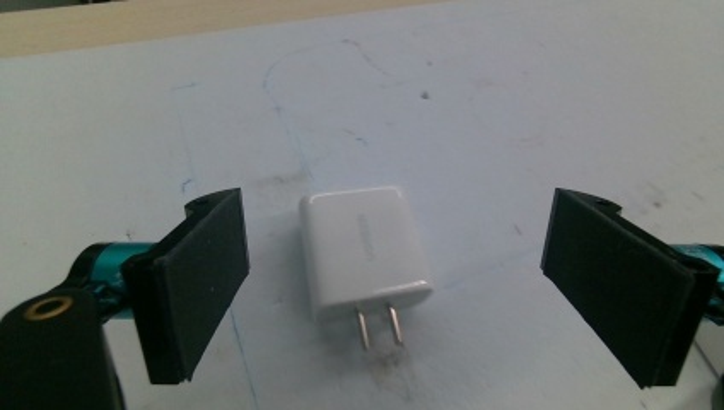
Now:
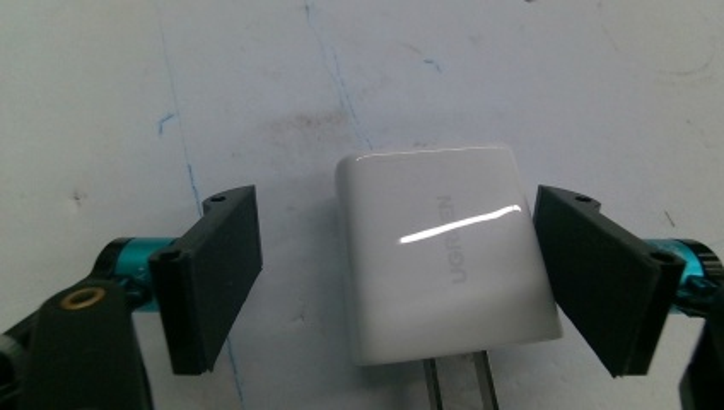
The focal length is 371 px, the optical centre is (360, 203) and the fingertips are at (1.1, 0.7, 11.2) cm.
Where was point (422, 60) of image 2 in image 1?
[354, 138]
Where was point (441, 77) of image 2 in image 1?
[367, 148]
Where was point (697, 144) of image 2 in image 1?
[535, 183]
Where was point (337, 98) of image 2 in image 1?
[299, 164]
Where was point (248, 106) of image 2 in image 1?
[241, 172]
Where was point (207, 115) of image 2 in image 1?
[214, 179]
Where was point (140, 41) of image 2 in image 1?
[167, 134]
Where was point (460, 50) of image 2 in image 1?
[379, 131]
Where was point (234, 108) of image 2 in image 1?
[232, 174]
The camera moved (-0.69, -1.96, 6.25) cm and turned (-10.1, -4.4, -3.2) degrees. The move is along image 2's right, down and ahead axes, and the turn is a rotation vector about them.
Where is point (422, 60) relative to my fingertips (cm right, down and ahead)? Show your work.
In image 1: (354, 138)
Lens distortion: small
With the camera's turn undone = (354, 138) rotated by (10.1, 4.4, 3.2) degrees = (389, 68)
Disparity in x = 389 - 422 = -33 px
Pixels from centre = 389 - 360 = 29 px
Depth = (focal length * move right - pixels from centre * move ahead) / disparity = (371 * (-0.69) - 29 * 6.25) / (-33) = (-255.99 - 181.25) / (-33) = -437.24 / (-33) = 13.2 cm
Right of the camera = (x - centre x) * depth / focal length = (422 - 360) * 13.2 / 371 = 2.2 cm
Down from the camera = (y - centre y) * depth / focal length = (60 - 203) * 13.2 / 371 = -5.1 cm
Offset = (right, down, depth) - fingertips = (2.2, -5.1, 13.2) - (1.1, 0.7, 11.2) = (1.1, -5.8, 2.0) cm
If I closed now, would that point be between the fingertips? no
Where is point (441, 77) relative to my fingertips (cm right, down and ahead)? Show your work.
In image 1: (367, 148)
Lens distortion: small
With the camera's turn undone = (367, 148) rotated by (10.1, 4.4, 3.2) degrees = (402, 80)
Disparity in x = 402 - 441 = -39 px
Pixels from centre = 402 - 360 = 42 px
Depth = (focal length * move right - pixels from centre * move ahead) / disparity = (371 * (-0.69) - 42 * 6.25) / (-39) = (-255.99 - 262.5) / (-39) = -518.49 / (-39) = 13.3 cm
Right of the camera = (x - centre x) * depth / focal length = (441 - 360) * 13.3 / 371 = 2.9 cm
Down from the camera = (y - centre y) * depth / focal length = (77 - 203) * 13.3 / 371 = -4.5 cm
Offset = (right, down, depth) - fingertips = (2.9, -4.5, 13.3) - (1.1, 0.7, 11.2) = (1.8, -5.2, 2.1) cm
If I closed now, would that point be between the fingertips? no
